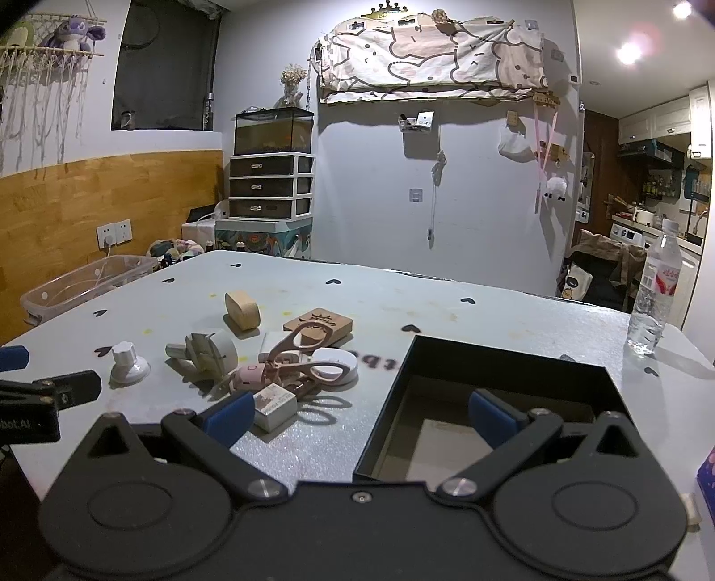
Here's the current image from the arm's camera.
- From this vantage point, how far off is the spot at pixel <468, 132>? Use inches.
- 45 in.
- In this picture, how far from the camera is the spot at pixel <377, 80>? Use inches.
- 44 in.
- Nearer to camera: the spot at pixel <382, 228>, or the spot at pixel <488, 290>?
- The spot at pixel <488, 290>.
- I want to know how far the spot at pixel <352, 217> is from the camera. Use inches.
- 57 in.
- Let me know the depth of the spot at pixel <111, 119>. Use inches.
- 34 in.
- Please tell me the depth of the spot at pixel <159, 148> as seen from the camera. Use inches.
- 44 in.
